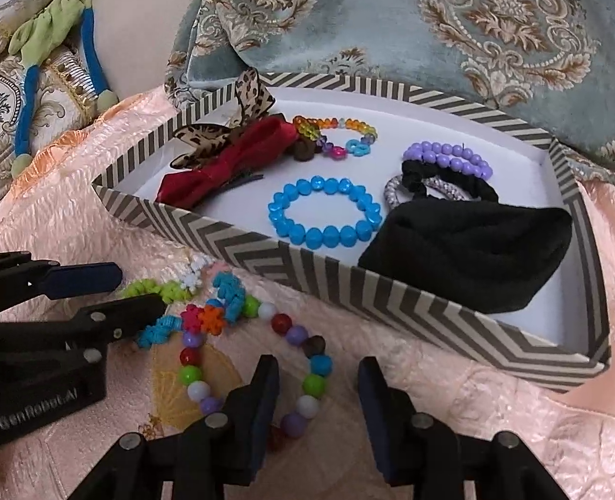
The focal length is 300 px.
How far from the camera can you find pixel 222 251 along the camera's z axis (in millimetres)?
145

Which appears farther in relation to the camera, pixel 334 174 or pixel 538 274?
pixel 334 174

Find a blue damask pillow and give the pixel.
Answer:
(472, 35)

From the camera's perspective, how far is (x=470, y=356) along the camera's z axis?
10.4 cm

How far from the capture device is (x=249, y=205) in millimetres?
187

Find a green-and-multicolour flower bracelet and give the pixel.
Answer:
(212, 308)

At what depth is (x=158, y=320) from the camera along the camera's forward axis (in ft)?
0.43

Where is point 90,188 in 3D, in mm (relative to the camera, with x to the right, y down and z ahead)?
(-206, -67, 220)

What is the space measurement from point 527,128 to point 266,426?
0.985 feet

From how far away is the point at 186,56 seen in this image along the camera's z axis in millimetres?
362

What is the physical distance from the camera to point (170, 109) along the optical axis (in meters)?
0.38

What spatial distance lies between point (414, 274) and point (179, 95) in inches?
16.76

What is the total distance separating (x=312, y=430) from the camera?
0.309 feet

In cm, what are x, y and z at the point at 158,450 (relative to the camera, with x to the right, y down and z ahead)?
(-4.3, 5.5, 6.1)

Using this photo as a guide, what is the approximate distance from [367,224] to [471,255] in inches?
2.74

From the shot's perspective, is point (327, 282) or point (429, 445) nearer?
point (429, 445)

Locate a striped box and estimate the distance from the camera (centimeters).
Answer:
(424,308), 9.7 centimeters

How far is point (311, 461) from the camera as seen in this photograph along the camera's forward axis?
86mm

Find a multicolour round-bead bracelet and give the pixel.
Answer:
(308, 384)

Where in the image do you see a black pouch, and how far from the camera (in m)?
(467, 250), 0.096 m

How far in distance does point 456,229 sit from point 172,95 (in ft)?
1.43

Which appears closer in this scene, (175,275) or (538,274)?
(538,274)

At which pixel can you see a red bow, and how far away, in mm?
(232,164), 187 mm
